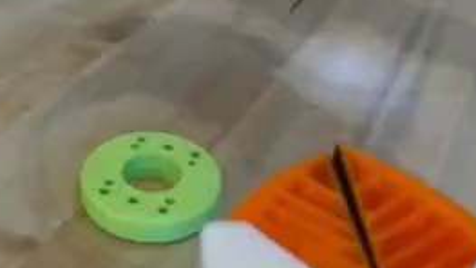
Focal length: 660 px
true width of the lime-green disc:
0.085 metres
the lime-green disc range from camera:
0.431 metres
